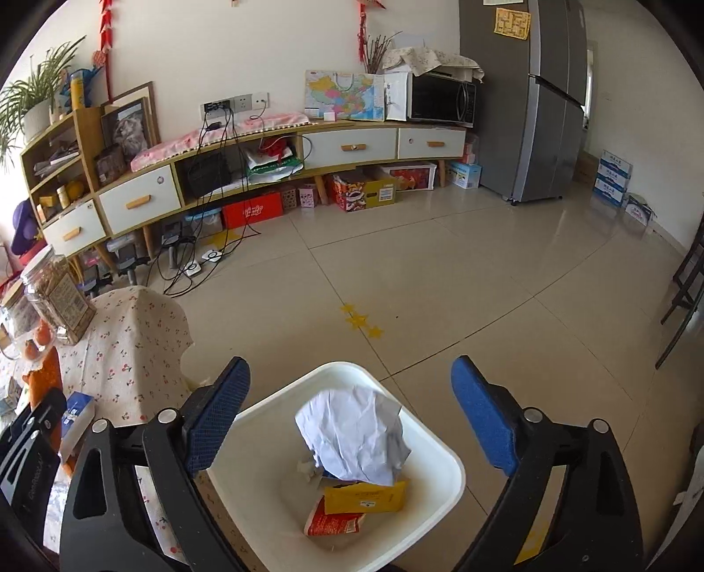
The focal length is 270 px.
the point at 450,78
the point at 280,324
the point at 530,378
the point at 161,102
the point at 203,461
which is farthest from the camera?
the point at 450,78

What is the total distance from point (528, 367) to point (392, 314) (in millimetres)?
408

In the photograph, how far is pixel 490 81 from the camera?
1071 millimetres

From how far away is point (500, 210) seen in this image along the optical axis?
1.295 metres

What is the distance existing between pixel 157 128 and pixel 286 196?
2.532 feet

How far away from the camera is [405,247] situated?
0.996 m

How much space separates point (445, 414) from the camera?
0.511 metres

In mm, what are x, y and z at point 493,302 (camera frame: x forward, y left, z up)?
(762, -437, -46)

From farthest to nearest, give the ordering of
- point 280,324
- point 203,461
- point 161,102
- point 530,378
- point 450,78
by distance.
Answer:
point 450,78 > point 161,102 > point 280,324 > point 530,378 > point 203,461

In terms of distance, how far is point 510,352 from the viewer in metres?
0.621

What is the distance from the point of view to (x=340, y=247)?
99.8cm

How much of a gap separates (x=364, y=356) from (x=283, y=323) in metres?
0.243

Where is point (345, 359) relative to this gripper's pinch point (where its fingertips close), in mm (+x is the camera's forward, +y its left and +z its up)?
(503, 18, -134)

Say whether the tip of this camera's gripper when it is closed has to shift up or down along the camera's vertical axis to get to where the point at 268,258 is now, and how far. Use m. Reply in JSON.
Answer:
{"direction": "up", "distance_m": 0.141}

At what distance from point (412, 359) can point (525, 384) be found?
11.98 inches

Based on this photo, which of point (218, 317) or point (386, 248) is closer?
point (218, 317)

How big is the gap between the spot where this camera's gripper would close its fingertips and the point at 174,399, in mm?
354

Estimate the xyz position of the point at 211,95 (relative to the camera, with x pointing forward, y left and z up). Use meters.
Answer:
(0.911, 0.663, 0.904)

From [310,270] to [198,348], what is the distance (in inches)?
17.19

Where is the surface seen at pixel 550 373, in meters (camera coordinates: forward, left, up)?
(0.553, -0.524, -0.227)

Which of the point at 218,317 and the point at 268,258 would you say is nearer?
the point at 218,317

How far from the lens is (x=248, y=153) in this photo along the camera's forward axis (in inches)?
40.20

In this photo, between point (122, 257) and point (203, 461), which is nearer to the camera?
point (203, 461)

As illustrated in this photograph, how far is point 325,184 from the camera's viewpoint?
1238 mm

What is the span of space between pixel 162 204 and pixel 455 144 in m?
1.518

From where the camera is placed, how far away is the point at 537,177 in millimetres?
1250

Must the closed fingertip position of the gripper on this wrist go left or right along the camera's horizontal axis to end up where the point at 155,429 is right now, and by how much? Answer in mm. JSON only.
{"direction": "left", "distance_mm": 59}
